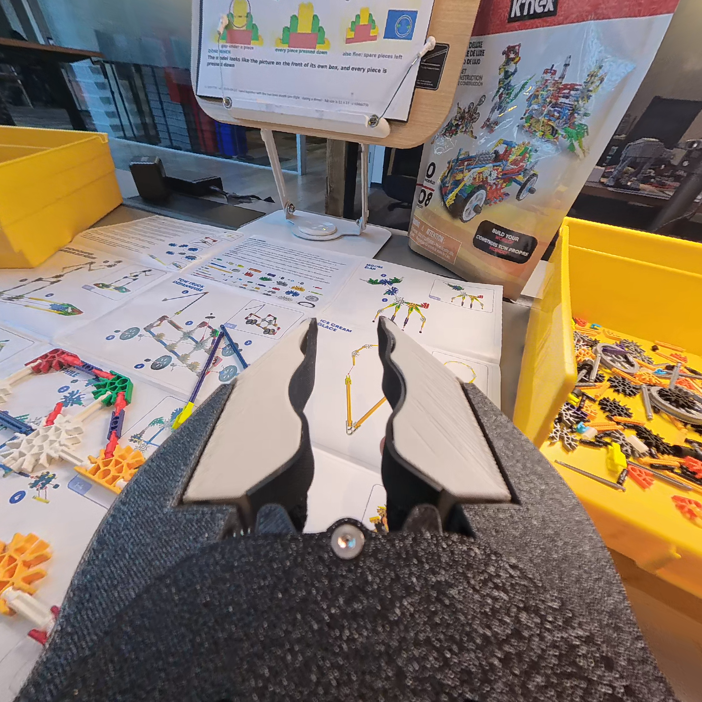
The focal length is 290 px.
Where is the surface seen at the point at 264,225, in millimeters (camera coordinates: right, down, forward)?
(-146, -210, 493)

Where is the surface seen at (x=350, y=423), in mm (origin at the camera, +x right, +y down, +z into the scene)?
(0, 53, 214)

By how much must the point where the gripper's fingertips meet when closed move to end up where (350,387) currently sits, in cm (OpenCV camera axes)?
(-0.1, 4.4, 8.7)

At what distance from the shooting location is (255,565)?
0.158 ft

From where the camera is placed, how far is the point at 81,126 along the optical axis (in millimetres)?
2459

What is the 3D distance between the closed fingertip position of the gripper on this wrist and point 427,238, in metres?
0.341

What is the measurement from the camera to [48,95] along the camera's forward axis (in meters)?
3.487

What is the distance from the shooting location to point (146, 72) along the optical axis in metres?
3.902

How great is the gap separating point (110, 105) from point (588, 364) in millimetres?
6473

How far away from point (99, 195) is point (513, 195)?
1.957ft

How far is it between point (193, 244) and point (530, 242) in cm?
43.8

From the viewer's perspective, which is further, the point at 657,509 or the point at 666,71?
the point at 666,71

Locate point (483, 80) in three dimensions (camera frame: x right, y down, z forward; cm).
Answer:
(15.4, -31.2, 34.0)

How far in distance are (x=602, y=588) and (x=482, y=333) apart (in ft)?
0.911

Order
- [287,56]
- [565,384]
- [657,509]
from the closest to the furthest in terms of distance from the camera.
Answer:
1. [565,384]
2. [657,509]
3. [287,56]

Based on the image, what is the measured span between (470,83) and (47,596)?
567mm

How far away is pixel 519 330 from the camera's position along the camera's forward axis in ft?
1.060

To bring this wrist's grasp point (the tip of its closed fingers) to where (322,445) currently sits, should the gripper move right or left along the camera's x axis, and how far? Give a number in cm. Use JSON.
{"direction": "left", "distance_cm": 1.9}

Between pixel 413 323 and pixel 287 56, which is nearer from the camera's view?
pixel 413 323

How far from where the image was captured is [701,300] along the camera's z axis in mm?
288

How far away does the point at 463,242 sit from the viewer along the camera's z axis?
389 mm

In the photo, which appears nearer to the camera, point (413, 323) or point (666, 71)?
point (413, 323)

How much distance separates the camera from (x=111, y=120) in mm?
4351

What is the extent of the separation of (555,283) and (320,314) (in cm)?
21.1

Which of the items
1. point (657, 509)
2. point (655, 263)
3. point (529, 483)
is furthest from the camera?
point (655, 263)

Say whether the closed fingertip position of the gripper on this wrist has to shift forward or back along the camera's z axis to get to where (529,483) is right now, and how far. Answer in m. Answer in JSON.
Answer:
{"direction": "back", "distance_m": 0.087}

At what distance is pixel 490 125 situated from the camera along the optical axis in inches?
13.41
